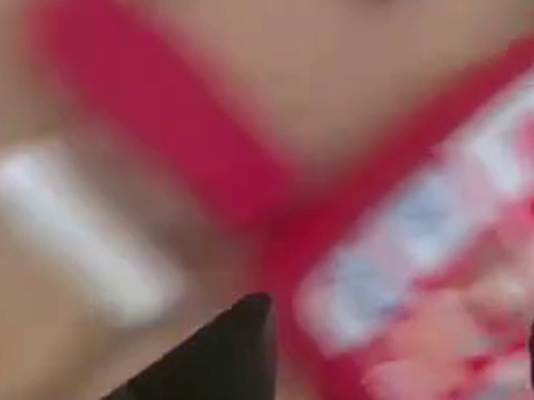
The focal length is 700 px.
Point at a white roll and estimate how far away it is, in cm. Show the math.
Location: (24, 184)
Endpoints: (52, 264), (104, 201)
Size in the image = sqrt((104 - 52)**2 + (264 - 201)**2) = 82 px
True size ~ 3.1 cm
Depth = focal length * true size / size in the image = 700 * 3.1 / 82 = 26.5 cm
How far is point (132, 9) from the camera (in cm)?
26.8
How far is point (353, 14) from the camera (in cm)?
31.3
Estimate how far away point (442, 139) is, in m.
0.249
